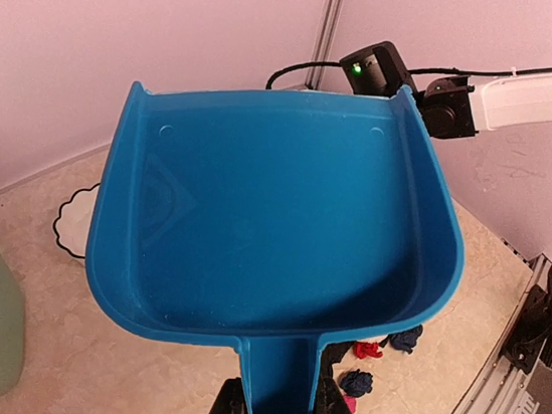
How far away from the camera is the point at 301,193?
127 mm

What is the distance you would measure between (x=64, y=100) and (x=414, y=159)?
60.2cm

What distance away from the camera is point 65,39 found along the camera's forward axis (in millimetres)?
458

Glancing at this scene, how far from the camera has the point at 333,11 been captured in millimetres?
800

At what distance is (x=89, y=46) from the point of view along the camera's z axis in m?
0.497

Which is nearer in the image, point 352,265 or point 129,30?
point 352,265

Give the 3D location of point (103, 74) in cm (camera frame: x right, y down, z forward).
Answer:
(-30.5, -23.6, 55.0)

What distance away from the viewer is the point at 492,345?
462 mm

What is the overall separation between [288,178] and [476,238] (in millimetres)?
634

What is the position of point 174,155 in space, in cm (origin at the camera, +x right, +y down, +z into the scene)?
(-3.9, -2.0, 13.3)

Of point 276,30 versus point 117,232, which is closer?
point 117,232

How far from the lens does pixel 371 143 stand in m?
0.138

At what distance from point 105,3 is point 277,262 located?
564 millimetres

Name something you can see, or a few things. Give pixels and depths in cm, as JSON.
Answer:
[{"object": "dustpan", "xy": [264, 228], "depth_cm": 12.0}]

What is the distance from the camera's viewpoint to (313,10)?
780mm

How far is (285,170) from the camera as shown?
0.429ft

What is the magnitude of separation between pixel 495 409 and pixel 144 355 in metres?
0.489

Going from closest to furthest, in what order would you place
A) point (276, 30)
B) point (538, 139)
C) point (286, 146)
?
point (286, 146)
point (538, 139)
point (276, 30)
